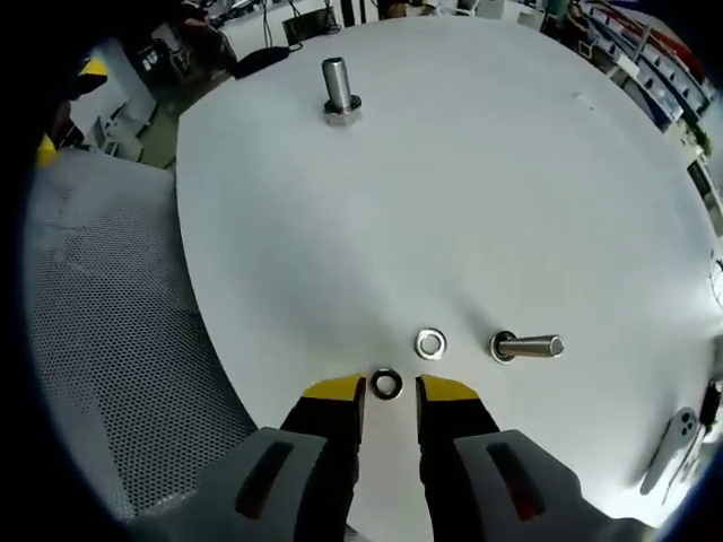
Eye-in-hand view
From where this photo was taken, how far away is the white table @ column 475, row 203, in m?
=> Roughly 0.161 metres
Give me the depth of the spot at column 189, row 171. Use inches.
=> Roughly 8.0 inches
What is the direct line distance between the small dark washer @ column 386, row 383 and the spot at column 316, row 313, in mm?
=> Roughly 61 millimetres
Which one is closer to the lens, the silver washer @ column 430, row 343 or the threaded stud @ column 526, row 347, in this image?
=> The threaded stud
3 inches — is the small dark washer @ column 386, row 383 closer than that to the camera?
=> Nope
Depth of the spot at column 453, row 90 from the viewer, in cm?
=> Roughly 20.6 centimetres
